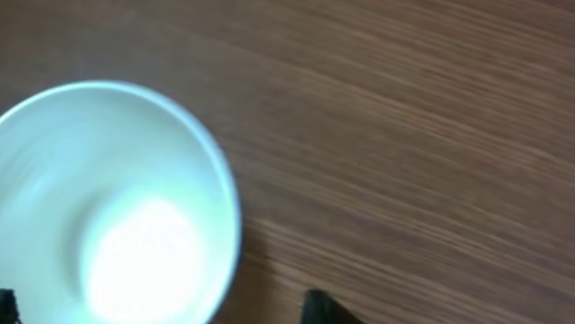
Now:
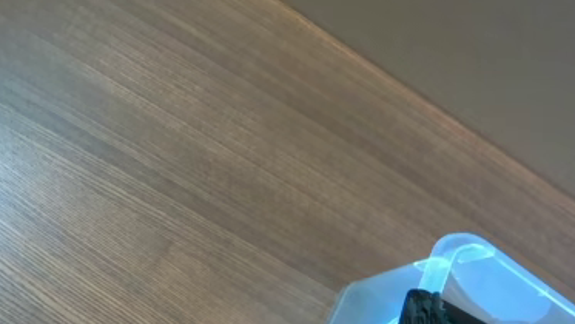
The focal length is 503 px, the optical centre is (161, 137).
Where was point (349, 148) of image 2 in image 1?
out of view
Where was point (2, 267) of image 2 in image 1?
out of view
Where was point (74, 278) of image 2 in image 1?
out of view
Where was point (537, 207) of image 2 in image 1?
out of view
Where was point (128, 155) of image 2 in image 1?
[442, 247]
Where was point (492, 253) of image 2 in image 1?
out of view
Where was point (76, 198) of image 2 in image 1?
out of view
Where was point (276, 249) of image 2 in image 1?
out of view
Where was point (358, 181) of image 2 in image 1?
out of view
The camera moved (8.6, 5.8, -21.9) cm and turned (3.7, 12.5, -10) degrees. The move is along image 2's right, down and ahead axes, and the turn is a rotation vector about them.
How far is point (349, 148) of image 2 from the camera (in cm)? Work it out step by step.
Same point in image 1: out of view, so can't triangulate
Estimated depth ≈ 48.5 cm
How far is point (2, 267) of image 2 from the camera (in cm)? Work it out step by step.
Same point in image 1: out of view, so can't triangulate
Estimated depth ≈ 38.3 cm
